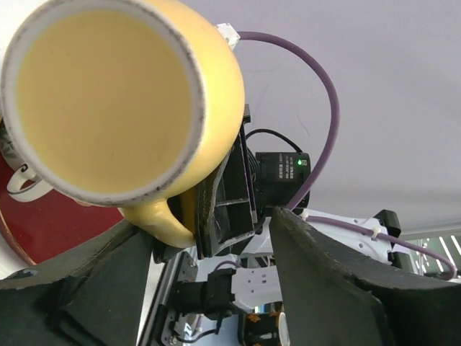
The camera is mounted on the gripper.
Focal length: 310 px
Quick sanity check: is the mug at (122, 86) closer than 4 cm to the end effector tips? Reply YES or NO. NO
